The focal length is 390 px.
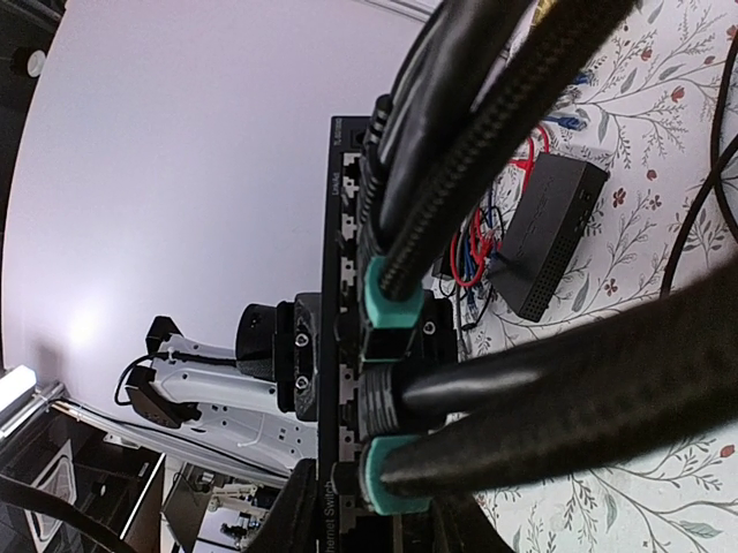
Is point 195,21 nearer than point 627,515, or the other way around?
point 627,515

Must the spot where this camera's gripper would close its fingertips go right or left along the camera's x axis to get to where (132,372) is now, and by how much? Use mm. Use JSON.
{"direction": "left", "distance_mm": 243}

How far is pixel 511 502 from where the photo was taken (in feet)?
0.96

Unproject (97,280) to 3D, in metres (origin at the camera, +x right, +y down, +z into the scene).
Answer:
(-0.563, 0.012, 0.675)

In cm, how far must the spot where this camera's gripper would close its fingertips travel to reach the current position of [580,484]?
22.7

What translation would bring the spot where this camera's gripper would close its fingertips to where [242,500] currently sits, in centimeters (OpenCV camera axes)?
(-46.8, 77.1, 112.4)

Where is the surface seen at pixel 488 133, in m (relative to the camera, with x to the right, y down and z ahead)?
(0.014, -0.017, 0.044)

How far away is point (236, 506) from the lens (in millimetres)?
1222

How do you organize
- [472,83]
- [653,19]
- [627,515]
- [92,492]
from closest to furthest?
1. [472,83]
2. [627,515]
3. [653,19]
4. [92,492]

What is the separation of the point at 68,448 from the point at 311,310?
14.519ft

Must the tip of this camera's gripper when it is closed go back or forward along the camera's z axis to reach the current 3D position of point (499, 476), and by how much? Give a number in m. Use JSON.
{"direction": "back", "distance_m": 0.054}

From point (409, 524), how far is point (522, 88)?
7.2cm

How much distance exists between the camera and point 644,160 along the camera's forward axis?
260 mm

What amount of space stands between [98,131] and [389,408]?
2.725 feet

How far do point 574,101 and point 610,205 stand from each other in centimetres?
16.5

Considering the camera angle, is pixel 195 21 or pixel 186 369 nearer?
pixel 186 369

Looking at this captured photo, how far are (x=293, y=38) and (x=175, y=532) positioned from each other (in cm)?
114.2

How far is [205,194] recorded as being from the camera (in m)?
0.67

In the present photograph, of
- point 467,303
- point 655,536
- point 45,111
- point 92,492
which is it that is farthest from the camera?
point 92,492

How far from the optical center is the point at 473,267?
1.686 feet

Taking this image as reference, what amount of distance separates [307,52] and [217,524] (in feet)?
13.06

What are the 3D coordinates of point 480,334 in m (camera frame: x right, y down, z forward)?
(0.134, 0.074, 0.466)

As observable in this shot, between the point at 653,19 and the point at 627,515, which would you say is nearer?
the point at 627,515

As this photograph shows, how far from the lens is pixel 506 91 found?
4.1cm

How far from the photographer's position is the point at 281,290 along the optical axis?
0.73 meters

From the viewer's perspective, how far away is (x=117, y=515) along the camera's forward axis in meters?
3.55

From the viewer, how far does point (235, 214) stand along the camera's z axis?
2.259 feet
